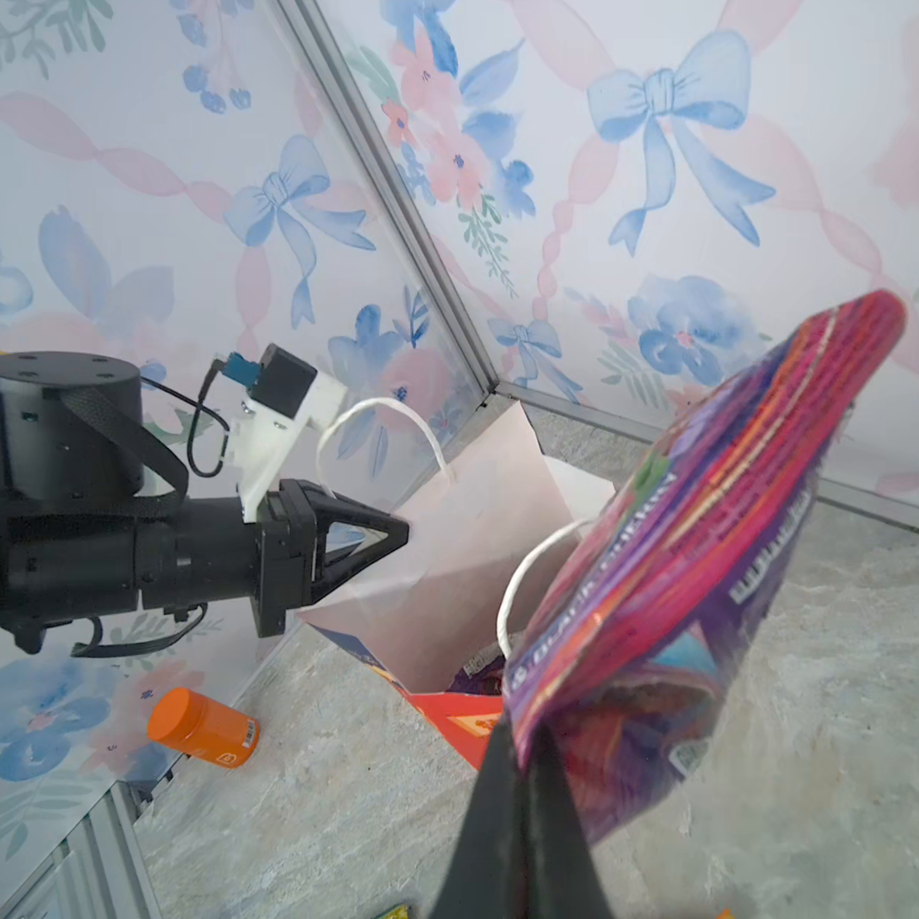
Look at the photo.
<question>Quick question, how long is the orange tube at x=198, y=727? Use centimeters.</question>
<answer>11.6</answer>
